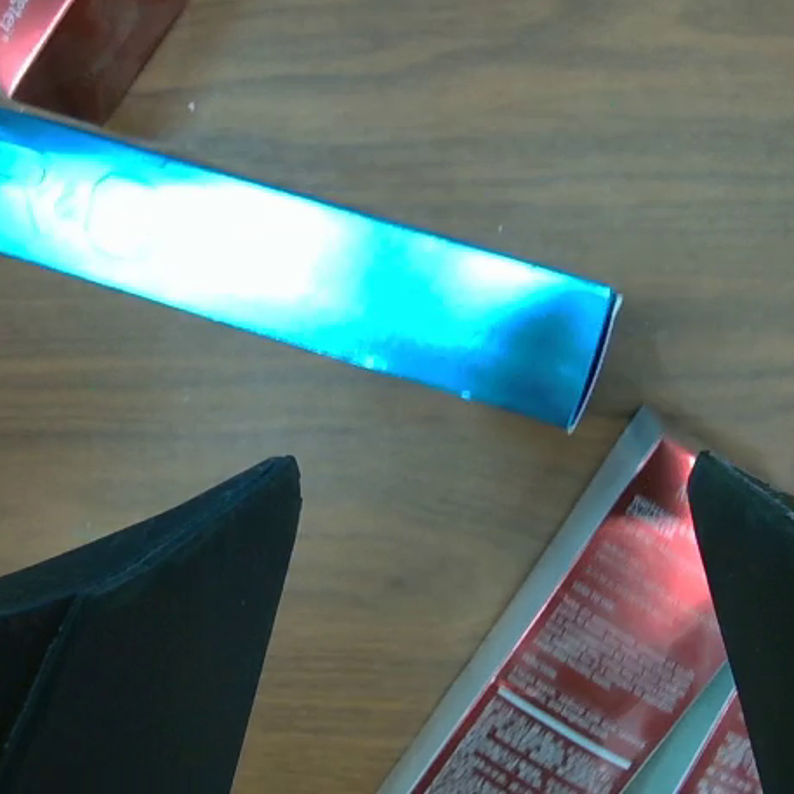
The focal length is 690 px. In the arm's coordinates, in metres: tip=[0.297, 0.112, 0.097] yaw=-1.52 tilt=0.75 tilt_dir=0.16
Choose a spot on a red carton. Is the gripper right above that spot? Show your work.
Red carton: pixel (61, 33)
Going straight down, the gripper lands at: (520, 407)
Gap right in the image: about -0.128 m
Gap up in the image: about 0.113 m
Image right, in the arm's axes = (cos(yaw), sin(yaw)) = (cos(-1.52), sin(-1.52)) = (0.051, -0.999)
Image up, in the arm's axes = (-sin(yaw), cos(yaw)) = (0.999, 0.051)
Move = gap right * image right + gap up * image up = -0.128 * (0.051, -0.999) + 0.113 * (0.999, 0.051) = (0.106, 0.134) m
New position = tip + move = (0.297, 0.112) + (0.106, 0.134) = (0.403, 0.246) m
Length of the move = sqrt(0.106^2 + 0.134^2) = 0.171 m
Lined up (within 0.02 m)? 0.171 >= 0.02, so no
